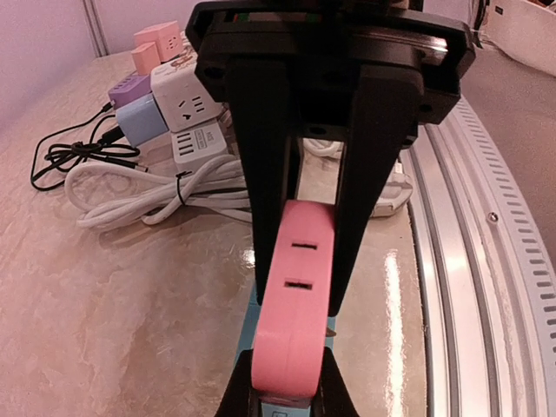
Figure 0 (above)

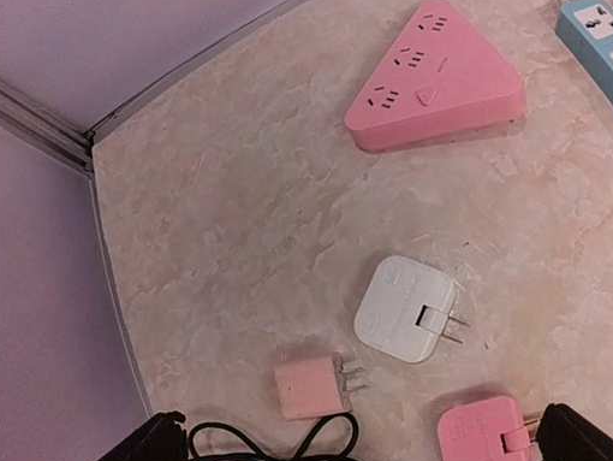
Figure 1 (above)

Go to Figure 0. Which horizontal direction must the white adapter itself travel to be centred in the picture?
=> right
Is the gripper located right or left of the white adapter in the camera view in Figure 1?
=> left
